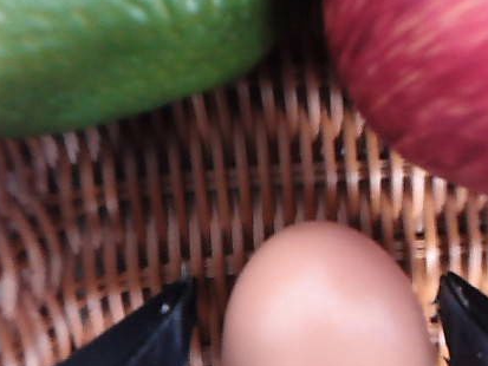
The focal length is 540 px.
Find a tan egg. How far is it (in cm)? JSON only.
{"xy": [327, 357], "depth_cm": 9.8}
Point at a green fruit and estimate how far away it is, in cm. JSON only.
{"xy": [97, 0], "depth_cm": 7.5}
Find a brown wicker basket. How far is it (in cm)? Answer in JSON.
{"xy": [60, 230], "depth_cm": 13.0}
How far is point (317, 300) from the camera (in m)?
0.099
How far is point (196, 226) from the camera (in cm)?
13.2
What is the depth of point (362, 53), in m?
0.074
